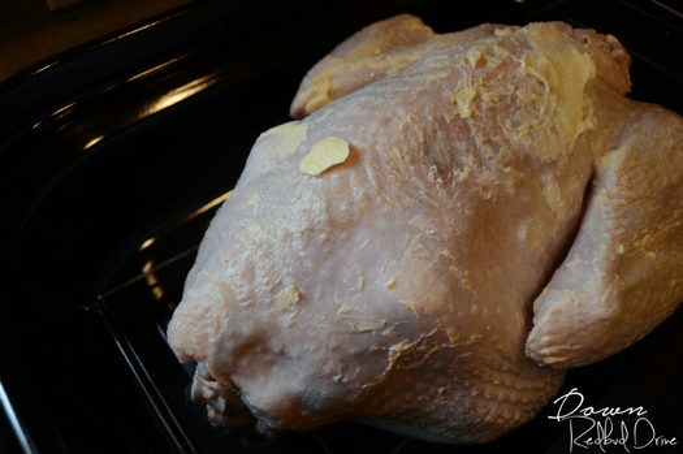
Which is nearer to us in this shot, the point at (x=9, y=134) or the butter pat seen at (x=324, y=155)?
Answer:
butter pat seen at (x=324, y=155)
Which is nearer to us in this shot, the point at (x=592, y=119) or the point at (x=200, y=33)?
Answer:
point at (x=592, y=119)
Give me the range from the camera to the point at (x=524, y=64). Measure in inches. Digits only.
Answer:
19
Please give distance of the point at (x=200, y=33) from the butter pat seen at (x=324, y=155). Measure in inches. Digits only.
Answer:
8
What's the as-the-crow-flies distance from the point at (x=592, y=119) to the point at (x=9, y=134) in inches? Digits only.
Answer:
16
